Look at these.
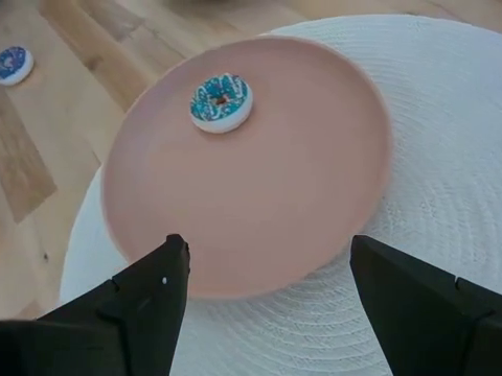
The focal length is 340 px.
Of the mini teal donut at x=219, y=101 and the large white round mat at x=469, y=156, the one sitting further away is the mini teal donut.
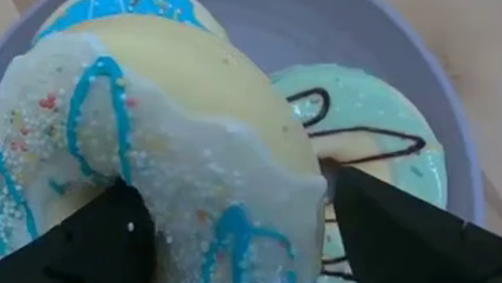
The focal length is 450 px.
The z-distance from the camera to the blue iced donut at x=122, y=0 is 13.1cm.
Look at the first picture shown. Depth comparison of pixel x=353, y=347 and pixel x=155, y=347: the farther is pixel x=353, y=347.
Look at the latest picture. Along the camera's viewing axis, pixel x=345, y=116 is 14.7cm out.
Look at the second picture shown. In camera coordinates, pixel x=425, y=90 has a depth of 16.3cm.
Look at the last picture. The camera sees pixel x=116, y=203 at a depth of 8.3cm.
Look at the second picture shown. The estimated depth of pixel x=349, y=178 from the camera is 10.2cm.
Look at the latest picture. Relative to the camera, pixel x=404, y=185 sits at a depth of 14.6cm.
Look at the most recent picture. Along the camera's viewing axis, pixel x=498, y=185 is 18.2cm out.
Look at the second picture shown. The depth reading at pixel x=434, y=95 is 16.1cm.
